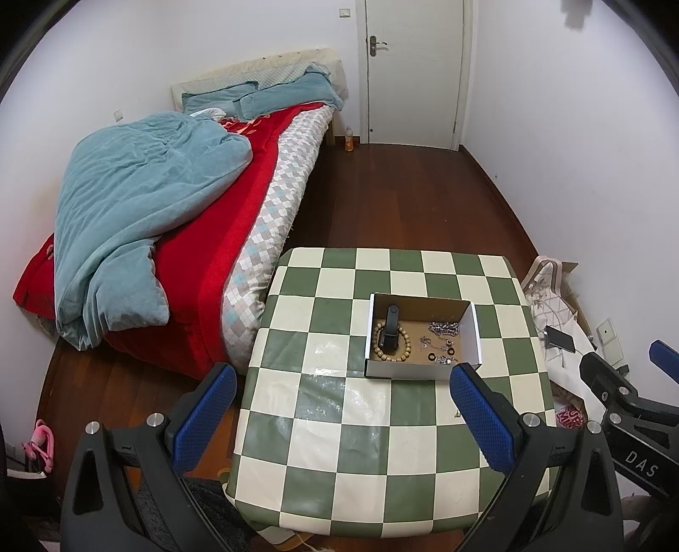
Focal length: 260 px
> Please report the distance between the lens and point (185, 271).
approx. 49.3 cm
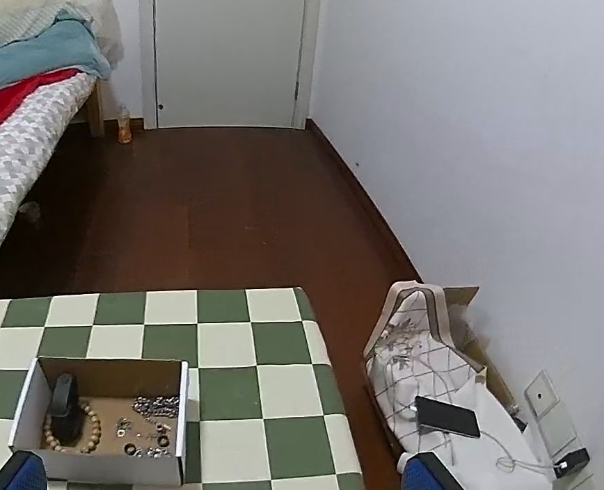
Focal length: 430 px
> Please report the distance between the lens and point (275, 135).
approx. 237.7 cm
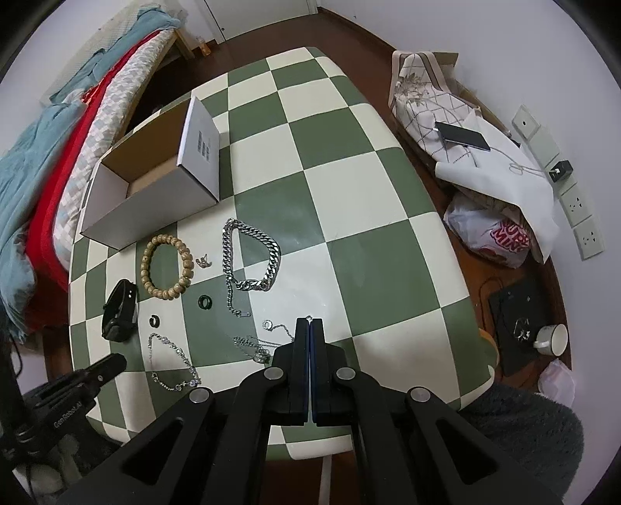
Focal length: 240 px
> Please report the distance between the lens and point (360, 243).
approx. 19.1 cm
